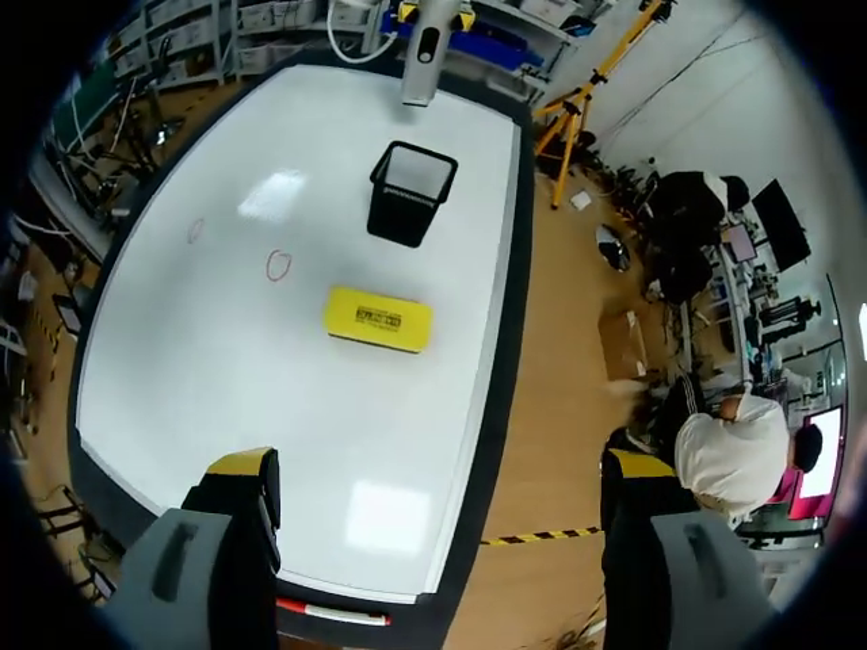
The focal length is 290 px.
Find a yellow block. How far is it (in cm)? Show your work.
Position in the image: (362, 317)
Edge pixels: (325, 308), (430, 331)
Size in pixels = √((430 - 325)² + (331 - 308)²) = 107 px
True size ≈ 11.1 cm
Distance from the camera = focal length · true size / size in pixels = 290 · 11.1 / 107 = 30.1 cm
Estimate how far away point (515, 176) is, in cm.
44.0
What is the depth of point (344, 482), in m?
0.257
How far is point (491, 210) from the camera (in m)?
0.398
